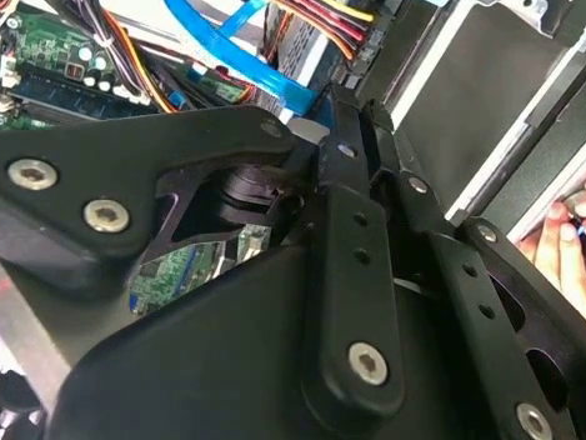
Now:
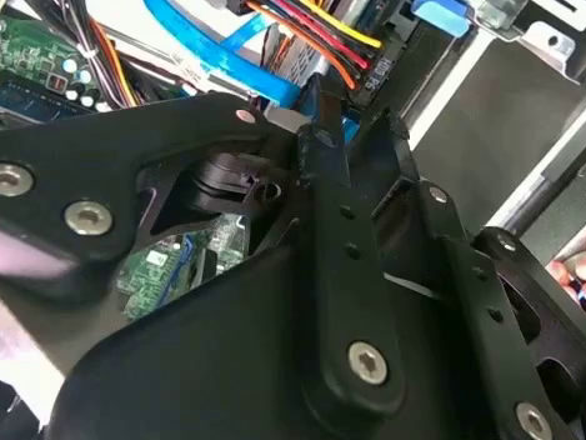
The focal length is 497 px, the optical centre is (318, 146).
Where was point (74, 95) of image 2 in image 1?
[91, 81]
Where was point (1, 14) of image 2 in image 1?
[17, 11]
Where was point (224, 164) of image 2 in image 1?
moved
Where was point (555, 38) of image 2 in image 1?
out of view
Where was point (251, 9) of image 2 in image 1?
out of view
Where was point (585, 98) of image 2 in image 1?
[560, 51]
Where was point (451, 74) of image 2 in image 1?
[438, 39]
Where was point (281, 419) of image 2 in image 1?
on the gripper
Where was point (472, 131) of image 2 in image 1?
[465, 87]
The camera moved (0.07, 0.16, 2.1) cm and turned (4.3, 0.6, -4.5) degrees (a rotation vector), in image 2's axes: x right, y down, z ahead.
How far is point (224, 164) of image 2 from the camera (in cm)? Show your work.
In image 1: it moved, so can't triangulate
Depth ≈ 10.7 cm
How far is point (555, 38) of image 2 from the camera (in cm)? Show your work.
In image 1: out of view, so can't triangulate
Depth ≈ 15.2 cm
